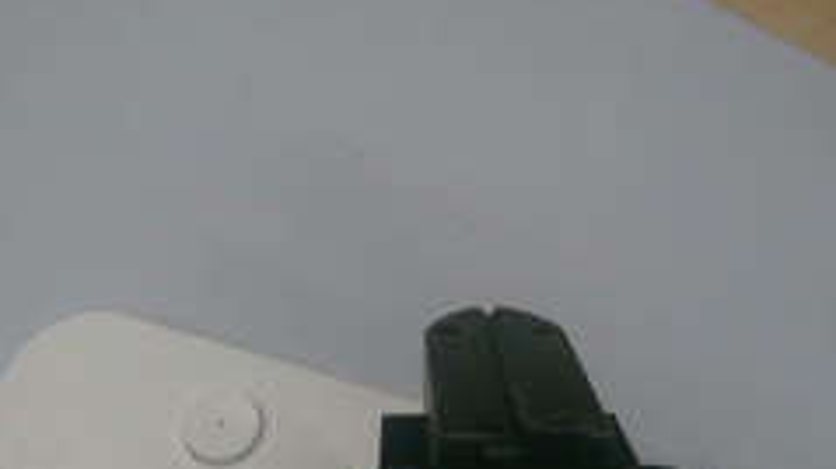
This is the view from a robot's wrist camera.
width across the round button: 0.014 m
